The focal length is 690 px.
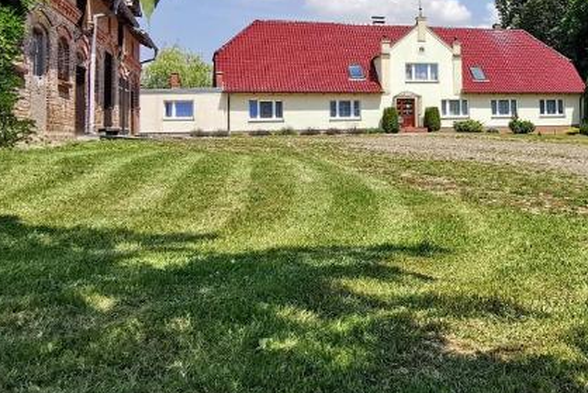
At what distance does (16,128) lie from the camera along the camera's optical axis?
14.9m

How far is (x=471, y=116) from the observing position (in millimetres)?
39867

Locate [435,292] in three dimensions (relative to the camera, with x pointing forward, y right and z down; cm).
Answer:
(519, 108, 72)

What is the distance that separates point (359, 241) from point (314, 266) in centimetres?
120

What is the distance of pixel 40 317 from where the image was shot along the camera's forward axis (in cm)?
495

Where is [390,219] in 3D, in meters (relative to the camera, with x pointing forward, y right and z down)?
(8.42, 1.20, 0.27)

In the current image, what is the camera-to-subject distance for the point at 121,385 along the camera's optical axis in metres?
3.69

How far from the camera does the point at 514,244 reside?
6820 mm

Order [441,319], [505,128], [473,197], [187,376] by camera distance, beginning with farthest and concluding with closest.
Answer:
[505,128], [473,197], [441,319], [187,376]

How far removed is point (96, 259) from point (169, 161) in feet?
24.6

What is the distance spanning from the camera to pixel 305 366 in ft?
12.4

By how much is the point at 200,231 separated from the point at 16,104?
9055mm

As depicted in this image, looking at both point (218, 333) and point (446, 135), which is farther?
point (446, 135)

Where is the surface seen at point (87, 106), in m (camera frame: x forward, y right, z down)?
(23.69, -6.25, -2.97)

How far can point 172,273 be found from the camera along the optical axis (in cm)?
600

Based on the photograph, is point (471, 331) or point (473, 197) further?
point (473, 197)

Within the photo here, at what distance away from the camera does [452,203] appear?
31.1ft

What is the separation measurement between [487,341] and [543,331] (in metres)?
0.41

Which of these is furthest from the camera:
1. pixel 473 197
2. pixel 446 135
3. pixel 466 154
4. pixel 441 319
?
pixel 446 135

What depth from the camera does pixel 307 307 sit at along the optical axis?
16.0ft

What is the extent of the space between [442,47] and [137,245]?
34763 millimetres

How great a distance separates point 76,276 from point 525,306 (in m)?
3.48

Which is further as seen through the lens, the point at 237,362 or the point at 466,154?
the point at 466,154
